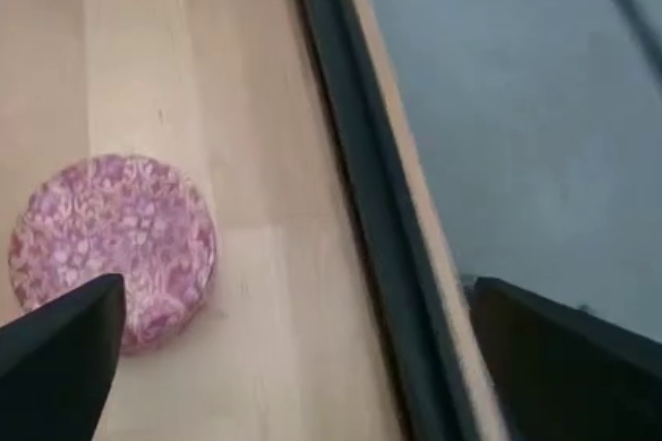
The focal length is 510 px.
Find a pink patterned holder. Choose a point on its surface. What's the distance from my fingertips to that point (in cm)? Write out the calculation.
Where the fingertips would meet: at (305, 302), depth ≈ 10.9 cm
Pink patterned holder: at (117, 215), depth ≈ 16.1 cm
Forward = object depth − fingertip depth = 16.1 − 10.9 = 5.2 cm
Right of the fingertips ≈ -5.4 cm
Down from the fingertips ≈ -1.8 cm
Straight-line distance = √(forward² + right² + down²) = √(5.2² + (-5.4)² + (-1.8)²) = 7.7 cm
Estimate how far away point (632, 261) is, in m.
1.123
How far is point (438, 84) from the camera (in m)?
1.231
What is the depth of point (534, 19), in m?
1.325
